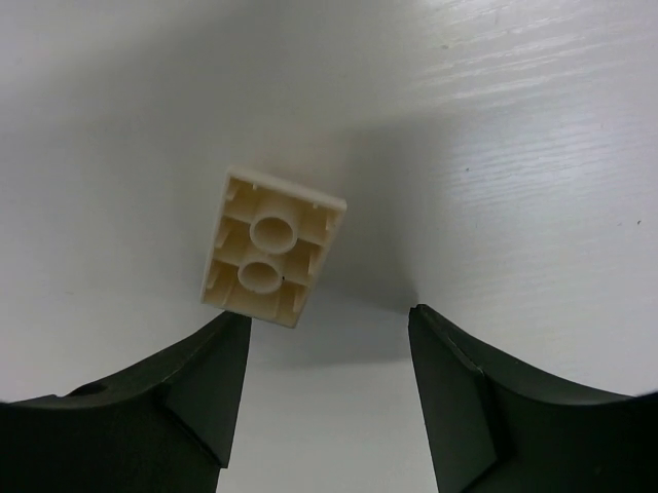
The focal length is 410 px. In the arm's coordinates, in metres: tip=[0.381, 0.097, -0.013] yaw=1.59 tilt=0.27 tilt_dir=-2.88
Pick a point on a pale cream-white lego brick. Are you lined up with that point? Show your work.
Pale cream-white lego brick: at (278, 225)
Going straight down, the gripper lands at: (329, 302)
Error right in the image: about -0.012 m
Error up in the image: about 0.045 m
Image right, in the arm's axes = (cos(yaw), sin(yaw)) = (cos(1.59), sin(1.59)) = (-0.019, 1.000)
Image up, in the arm's axes = (-sin(yaw), cos(yaw)) = (-1.000, -0.019)
Move = error right * image right + error up * image up = -0.012 * (-0.019, 1.000) + 0.045 * (-1.000, -0.019) = (-0.045, -0.013) m
Goal = tip + move = (0.381, 0.097) + (-0.045, -0.013) = (0.336, 0.084) m
Length of the move = sqrt((-0.045)^2 + (-0.013)^2) = 0.047 m
Lined up (within 0.02 m)? 0.047 >= 0.02, so no
